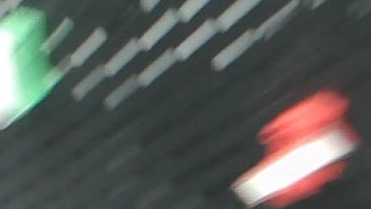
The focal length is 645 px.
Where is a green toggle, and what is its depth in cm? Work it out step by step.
Pixel: (14, 65)
Edges: (0, 22), (25, 113)
Apparent size = sqrt((25 - 0)^2 + (113 - 22)^2) = 94 px
Actual size ≈ 4.1 cm
Distance = focal length * actual size / apparent size = 645 * 4.1 / 94 = 28.1 cm
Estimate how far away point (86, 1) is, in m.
0.260
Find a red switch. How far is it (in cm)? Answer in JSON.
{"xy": [301, 151], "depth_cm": 25.6}
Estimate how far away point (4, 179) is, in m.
0.319
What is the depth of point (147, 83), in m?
0.266
